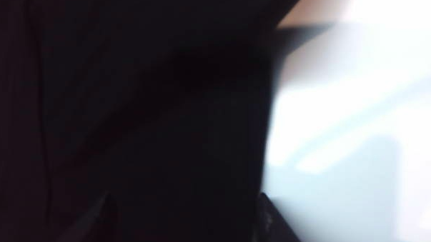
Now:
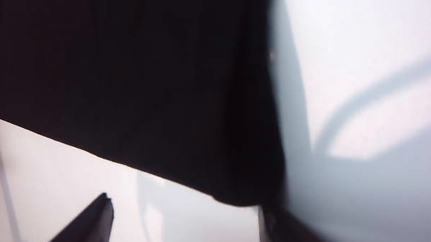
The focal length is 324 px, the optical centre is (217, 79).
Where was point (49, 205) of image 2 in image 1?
out of view
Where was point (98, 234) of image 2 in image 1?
on the gripper
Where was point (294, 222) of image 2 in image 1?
on the gripper
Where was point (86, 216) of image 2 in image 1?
on the gripper
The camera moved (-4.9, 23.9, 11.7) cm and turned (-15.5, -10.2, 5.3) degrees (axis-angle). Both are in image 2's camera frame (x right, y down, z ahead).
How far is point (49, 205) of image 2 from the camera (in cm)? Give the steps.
Same point in image 1: out of view, so can't triangulate
Depth ≈ 28.1 cm
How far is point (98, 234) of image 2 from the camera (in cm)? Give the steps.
Same point in image 1: it moves with the camera, so can't triangulate
Depth ≈ 9.1 cm
